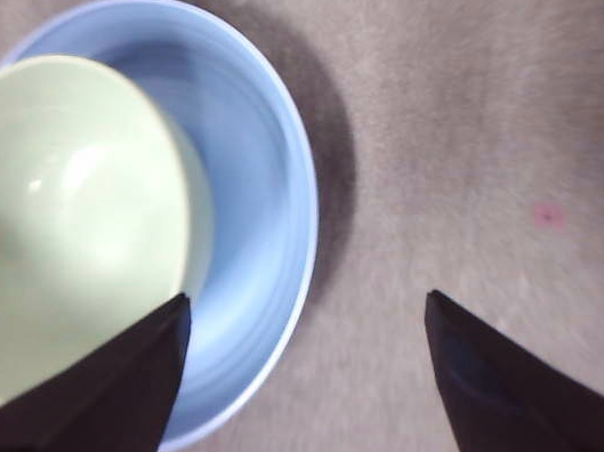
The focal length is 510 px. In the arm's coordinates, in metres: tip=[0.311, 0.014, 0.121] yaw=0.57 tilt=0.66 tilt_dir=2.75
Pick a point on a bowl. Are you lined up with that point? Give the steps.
Bowl: pixel (74, 215)
Going straight down, the gripper lands at: (400, 292)
Gap right in the image ≈ -0.167 m
Gap up in the image ≈ 0.036 m
Image right, in the arm's axes = (cos(yaw), sin(yaw)) = (cos(0.57), sin(0.57)) = (0.842, 0.540)
Image up, in the arm's axes = (-sin(yaw), cos(yaw)) = (-0.540, 0.842)
Move = gap right × image right + gap up × image up = -0.167 × (0.842, 0.540) + 0.036 × (-0.540, 0.842) = (-0.160, -0.060) m
Target = tip + move = (0.311, 0.014) + (-0.160, -0.060) = (0.151, -0.046) m
Distance to move = √((-0.160)² + (-0.060)²) = 0.171 m
Lined up (within 0.02 m)? 0.171 ≥ 0.02, so no
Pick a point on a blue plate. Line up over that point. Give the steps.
Blue plate: pixel (207, 75)
Going straight down, the gripper lands at: (400, 292)
Gap right in the image ≈ -0.089 m
Gap up in the image ≈ 0.101 m
Image right, in the arm's axes = (cos(yaw), sin(yaw)) = (cos(0.57), sin(0.57)) = (0.842, 0.540)
Image up, in the arm's axes = (-sin(yaw), cos(yaw)) = (-0.540, 0.842)
Move = gap right × image right + gap up × image up = -0.089 × (0.842, 0.540) + 0.101 × (-0.540, 0.842) = (-0.129, 0.037) m
Target = tip + move = (0.311, 0.014) + (-0.129, 0.037) = (0.182, 0.051) m
Distance to move = √((-0.129)² + 0.037²) = 0.134 m
Lined up already (within 0.02 m)? 0.134 ≥ 0.02, so no
